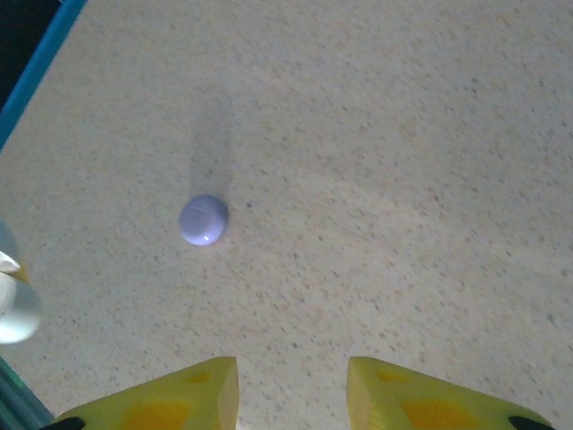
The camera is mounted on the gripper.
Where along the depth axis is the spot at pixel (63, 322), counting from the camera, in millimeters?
433 mm or so.
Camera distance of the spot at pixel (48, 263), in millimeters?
The spot at pixel (48, 263) sits about 475 mm away.
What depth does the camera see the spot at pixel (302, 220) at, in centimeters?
Around 35 cm.
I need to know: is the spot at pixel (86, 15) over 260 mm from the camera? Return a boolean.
true
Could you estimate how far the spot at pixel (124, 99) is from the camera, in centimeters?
Roughly 51 cm from the viewpoint.
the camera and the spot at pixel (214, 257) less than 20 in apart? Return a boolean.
true
